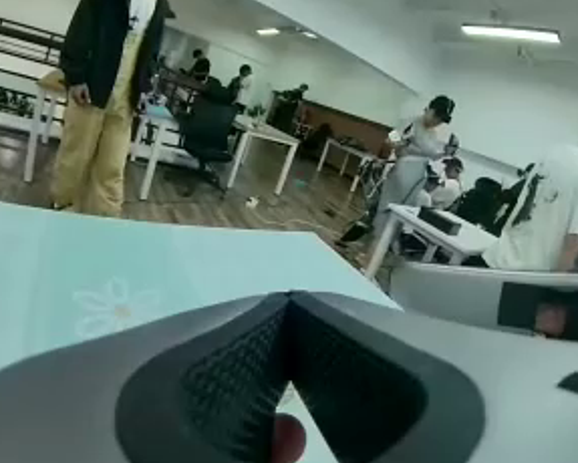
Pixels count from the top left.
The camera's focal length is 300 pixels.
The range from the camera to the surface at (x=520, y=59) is 324.5 centimeters.
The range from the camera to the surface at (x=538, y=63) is 307.1 centimeters.
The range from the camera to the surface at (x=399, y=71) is 394.9 centimeters.
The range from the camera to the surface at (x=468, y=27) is 265.9 centimeters.
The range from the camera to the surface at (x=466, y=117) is 397.2 centimeters.
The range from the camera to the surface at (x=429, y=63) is 420.7 centimeters.
